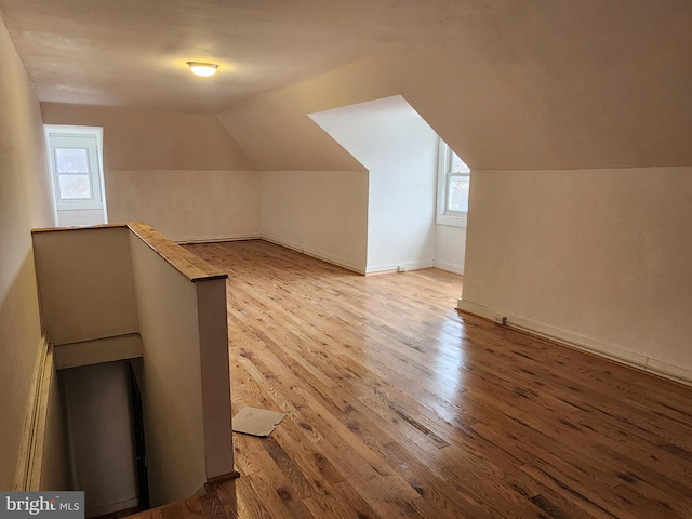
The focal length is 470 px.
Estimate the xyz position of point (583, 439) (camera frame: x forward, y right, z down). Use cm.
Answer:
(236, 119, 90)

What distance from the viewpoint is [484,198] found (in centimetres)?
425

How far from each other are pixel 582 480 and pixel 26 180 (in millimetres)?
3889

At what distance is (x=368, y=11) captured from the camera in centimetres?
264

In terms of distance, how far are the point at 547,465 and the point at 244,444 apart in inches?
56.4

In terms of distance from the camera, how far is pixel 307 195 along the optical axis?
7.25m

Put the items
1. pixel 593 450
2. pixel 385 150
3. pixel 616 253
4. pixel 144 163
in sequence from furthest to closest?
pixel 144 163, pixel 385 150, pixel 616 253, pixel 593 450

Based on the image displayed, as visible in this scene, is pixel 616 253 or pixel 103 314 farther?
pixel 103 314

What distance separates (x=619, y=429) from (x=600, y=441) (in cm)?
19

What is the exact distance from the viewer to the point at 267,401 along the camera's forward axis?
9.04ft

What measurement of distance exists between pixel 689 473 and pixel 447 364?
145cm

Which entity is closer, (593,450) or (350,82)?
(593,450)

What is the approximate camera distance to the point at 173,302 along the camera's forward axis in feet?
8.15

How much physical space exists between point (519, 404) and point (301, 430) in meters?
1.26

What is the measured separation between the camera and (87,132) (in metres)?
9.02

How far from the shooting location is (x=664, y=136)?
2.72m

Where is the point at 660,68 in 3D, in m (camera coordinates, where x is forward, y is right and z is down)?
(2.35, 1.57, -0.95)

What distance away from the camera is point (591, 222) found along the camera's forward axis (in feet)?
11.2

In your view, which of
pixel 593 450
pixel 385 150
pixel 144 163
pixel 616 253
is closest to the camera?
pixel 593 450

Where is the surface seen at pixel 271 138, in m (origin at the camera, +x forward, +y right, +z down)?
(6.83, -1.08, -1.75)

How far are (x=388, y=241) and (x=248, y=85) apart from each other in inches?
99.7

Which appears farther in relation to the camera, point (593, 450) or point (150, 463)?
point (150, 463)

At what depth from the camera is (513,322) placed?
4047 mm
